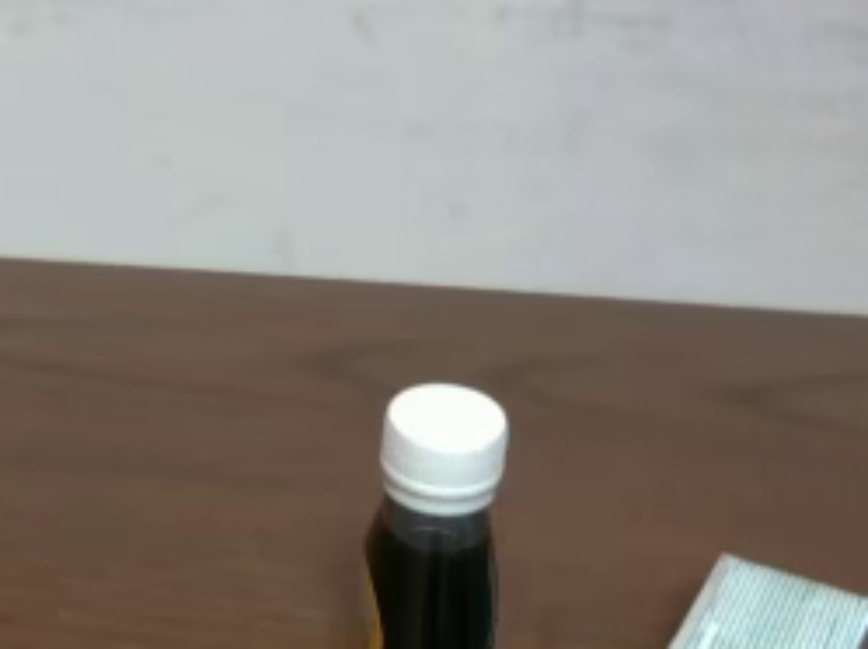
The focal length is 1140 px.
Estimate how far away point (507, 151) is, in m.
0.571
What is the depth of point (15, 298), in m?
0.587
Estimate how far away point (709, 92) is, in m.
0.545
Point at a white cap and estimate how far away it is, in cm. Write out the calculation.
Pixel: (440, 423)
Endpoints: (434, 514), (452, 386)
Size in the image = √((452 - 434)² + (514 - 386)²) = 129 px
True size ≈ 3.2 cm
Depth = focal length × true size / size in the image = 1140 × 3.2 / 129 = 28.3 cm
